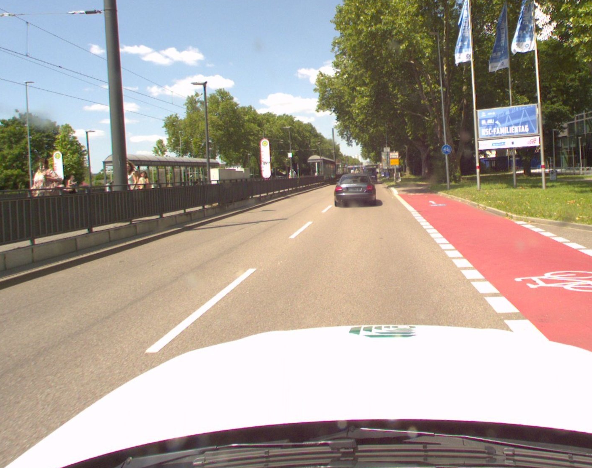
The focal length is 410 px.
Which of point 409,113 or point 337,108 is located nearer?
point 409,113

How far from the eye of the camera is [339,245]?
8.47 metres

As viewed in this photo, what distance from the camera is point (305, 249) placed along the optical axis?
27.4ft

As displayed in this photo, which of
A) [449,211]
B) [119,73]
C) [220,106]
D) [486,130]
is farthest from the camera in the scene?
[220,106]

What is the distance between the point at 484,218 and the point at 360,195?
612cm

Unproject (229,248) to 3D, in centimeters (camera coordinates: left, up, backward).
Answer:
(128, -25, -906)

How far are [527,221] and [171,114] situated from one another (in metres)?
79.5

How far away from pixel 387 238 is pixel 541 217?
4665 mm

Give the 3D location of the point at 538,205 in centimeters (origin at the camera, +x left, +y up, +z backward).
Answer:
(-780, 81, -1198)

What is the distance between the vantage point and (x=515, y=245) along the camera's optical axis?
7.26 m

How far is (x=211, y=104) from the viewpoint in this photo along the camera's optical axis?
262 feet

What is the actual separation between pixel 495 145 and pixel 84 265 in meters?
18.6

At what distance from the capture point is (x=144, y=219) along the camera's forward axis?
470 inches

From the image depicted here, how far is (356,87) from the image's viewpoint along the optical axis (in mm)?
32345

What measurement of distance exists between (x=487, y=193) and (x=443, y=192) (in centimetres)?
529

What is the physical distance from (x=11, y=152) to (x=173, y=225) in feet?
266

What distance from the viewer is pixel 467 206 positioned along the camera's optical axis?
15.1m

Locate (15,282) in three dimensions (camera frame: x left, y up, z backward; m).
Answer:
(3.94, -0.62, -7.04)

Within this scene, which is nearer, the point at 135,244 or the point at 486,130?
the point at 135,244

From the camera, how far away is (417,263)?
6494 mm

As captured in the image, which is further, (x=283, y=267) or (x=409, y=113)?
(x=409, y=113)

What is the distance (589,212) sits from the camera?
960cm

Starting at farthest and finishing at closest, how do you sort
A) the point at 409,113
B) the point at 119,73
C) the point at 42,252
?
the point at 409,113 → the point at 119,73 → the point at 42,252
